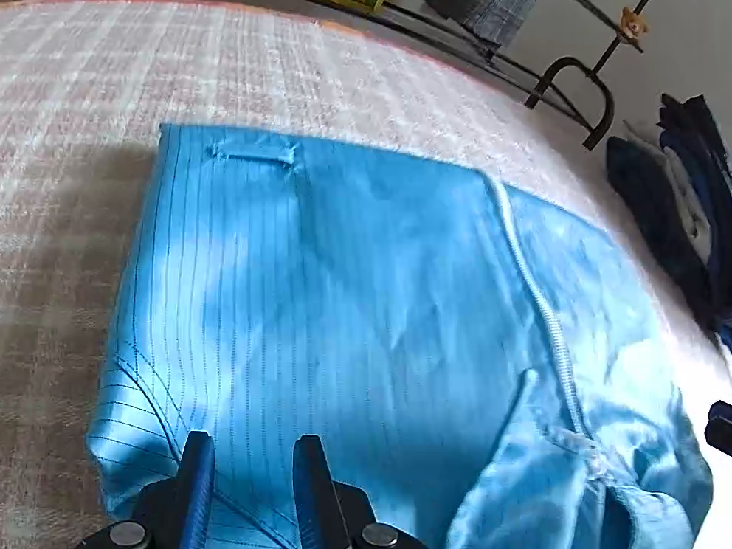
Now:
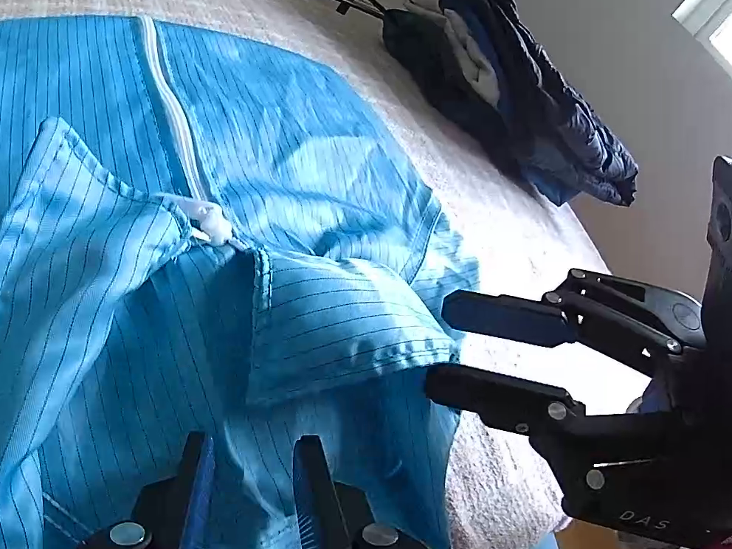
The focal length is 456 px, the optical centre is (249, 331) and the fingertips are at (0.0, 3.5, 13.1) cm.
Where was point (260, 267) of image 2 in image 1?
[633, 525]
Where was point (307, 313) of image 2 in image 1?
out of view
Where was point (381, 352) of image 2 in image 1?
out of view
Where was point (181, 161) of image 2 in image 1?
[565, 388]
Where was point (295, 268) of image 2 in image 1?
[654, 522]
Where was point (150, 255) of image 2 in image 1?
[576, 512]
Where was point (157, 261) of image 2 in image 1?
[576, 513]
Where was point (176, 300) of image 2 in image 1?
out of view
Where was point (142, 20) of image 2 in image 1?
[493, 179]
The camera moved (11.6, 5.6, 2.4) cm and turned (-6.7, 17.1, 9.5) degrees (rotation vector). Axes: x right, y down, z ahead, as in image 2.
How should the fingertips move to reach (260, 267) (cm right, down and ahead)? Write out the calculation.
In image 1: (633, 525)
Lens distortion: too large to triangulate
Estimated depth ≈ 14.2 cm
Right of the camera = (x - centre x) * depth / focal length = (260 - 249) * 14.2 / 456 = 0.3 cm
Down from the camera = (y - centre y) * depth / focal length = (267 - 331) * 14.2 / 456 = -2.0 cm
From the fingertips = (right, down, depth) - fingertips = (0.3, -2.0, 14.2) - (0.0, 3.5, 13.1) = (0.3, -5.5, 1.1) cm
Between the fingers? no
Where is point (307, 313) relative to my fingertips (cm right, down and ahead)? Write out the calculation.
In image 1: out of view, so can't triangulate
Estimated depth ≈ 14.0 cm
Right of the camera = (x - centre x) * depth / focal length = (307 - 249) * 14.0 / 456 = 1.8 cm
Down from the camera = (y - centre y) * depth / focal length = (313 - 331) * 14.0 / 456 = -0.6 cm
From the fingertips = (right, down, depth) - fingertips = (1.8, -0.6, 14.0) - (0.0, 3.5, 13.1) = (1.8, -4.1, 0.9) cm
Between the fingers? no
